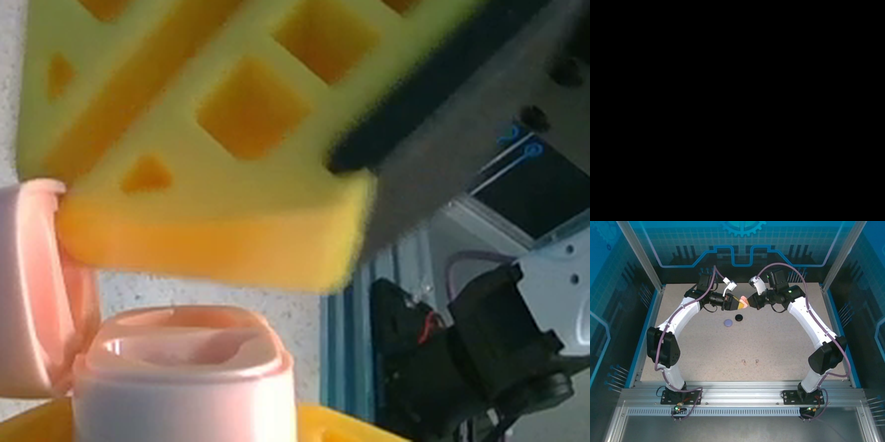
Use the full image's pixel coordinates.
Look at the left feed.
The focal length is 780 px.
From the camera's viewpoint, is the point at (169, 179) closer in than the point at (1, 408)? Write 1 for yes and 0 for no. 1
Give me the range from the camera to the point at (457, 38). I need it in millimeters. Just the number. 82
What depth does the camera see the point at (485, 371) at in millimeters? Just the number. 535
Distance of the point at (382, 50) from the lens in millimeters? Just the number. 84
